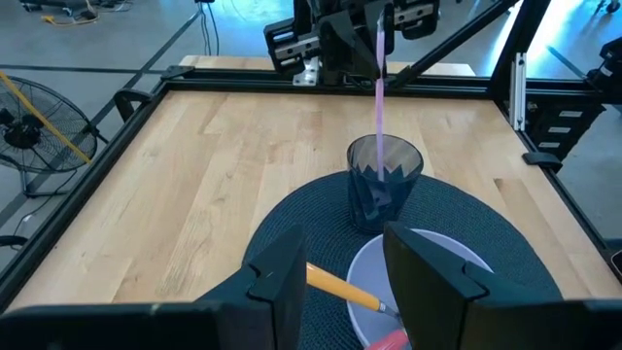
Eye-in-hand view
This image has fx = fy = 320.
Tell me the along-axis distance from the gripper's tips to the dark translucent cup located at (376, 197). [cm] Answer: roughly 23.5 centimetres
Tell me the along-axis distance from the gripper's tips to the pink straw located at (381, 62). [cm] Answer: roughly 20.5 centimetres
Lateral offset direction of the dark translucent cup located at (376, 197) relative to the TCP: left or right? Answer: right
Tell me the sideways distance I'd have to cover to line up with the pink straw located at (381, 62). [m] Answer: right: 0.050 metres
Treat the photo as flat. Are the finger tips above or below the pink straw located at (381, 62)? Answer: below
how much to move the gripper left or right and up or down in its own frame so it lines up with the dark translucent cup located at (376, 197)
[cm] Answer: right: 6.1 centimetres, then down: 8.9 centimetres
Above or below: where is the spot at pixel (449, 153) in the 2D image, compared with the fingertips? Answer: above
